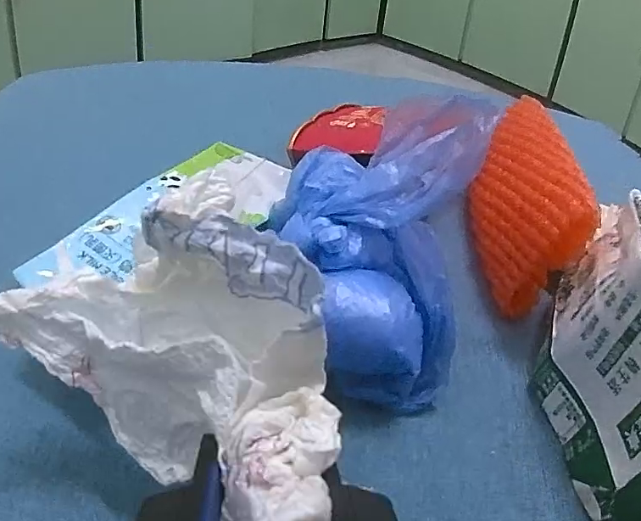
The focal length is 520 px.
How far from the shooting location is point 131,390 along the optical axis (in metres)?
0.13

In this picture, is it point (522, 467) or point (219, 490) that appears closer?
point (219, 490)

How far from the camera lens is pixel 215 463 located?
10.0 cm

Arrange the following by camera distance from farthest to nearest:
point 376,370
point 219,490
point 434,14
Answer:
point 434,14 → point 376,370 → point 219,490

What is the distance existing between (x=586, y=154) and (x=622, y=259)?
260 millimetres

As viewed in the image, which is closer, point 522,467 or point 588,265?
point 522,467

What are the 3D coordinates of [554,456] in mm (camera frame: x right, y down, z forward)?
(84, 65, 160)

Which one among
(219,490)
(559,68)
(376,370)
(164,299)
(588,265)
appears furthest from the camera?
(559,68)

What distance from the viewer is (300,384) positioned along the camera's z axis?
0.387ft

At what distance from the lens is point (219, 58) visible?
72.60 inches

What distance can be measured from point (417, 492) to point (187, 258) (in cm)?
9.6

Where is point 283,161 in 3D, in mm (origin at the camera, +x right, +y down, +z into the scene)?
(-20, -56, 292)

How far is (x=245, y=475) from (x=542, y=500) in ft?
0.36

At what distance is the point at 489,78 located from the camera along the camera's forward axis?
221.9 centimetres

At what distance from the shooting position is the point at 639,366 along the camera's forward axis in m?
0.14

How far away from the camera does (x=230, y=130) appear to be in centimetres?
31.9

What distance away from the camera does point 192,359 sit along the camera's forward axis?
121 millimetres

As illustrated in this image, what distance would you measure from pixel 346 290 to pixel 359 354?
0.02 meters

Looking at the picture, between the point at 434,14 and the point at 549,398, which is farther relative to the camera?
the point at 434,14

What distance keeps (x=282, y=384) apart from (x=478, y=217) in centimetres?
15.0

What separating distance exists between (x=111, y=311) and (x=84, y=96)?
0.29 metres

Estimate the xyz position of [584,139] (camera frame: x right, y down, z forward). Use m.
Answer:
(0.225, -0.107, 0.396)

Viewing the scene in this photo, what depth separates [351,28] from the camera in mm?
2336
